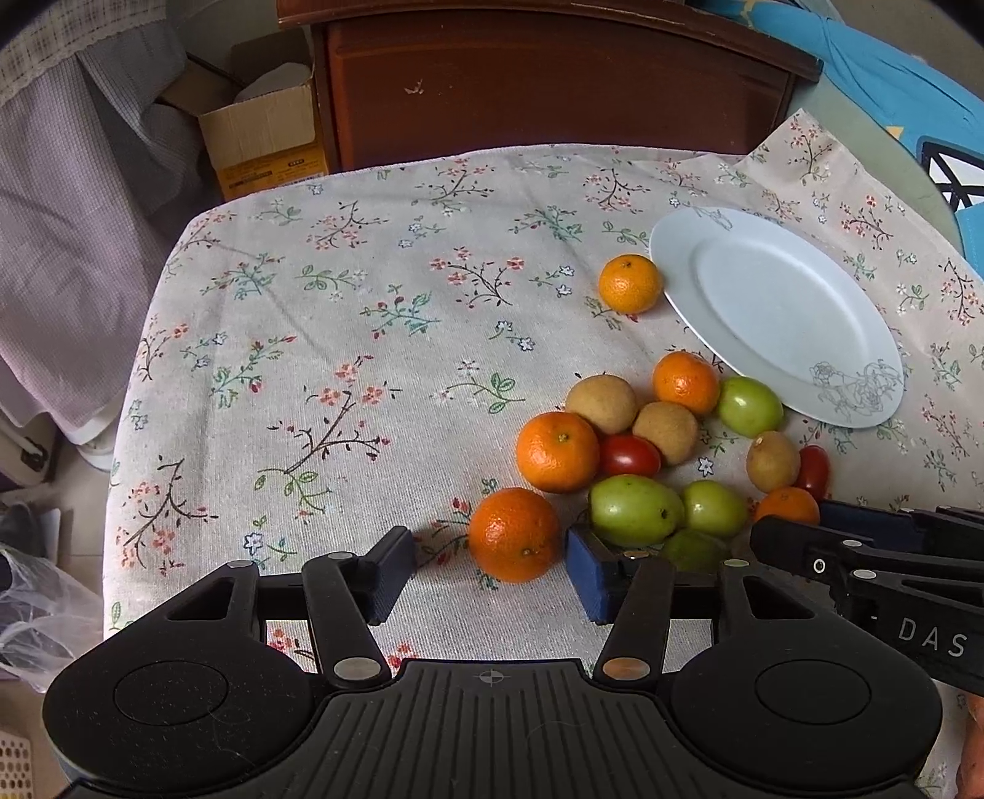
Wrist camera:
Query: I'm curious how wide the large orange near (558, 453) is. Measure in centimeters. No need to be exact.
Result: 3
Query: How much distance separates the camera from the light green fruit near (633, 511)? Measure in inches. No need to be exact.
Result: 6
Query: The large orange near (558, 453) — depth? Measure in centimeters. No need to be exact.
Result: 17
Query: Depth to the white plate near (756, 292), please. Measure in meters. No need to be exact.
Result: 0.26
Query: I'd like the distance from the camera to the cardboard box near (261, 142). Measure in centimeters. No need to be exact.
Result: 36
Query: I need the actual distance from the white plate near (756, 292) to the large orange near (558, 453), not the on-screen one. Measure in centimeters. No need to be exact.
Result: 20
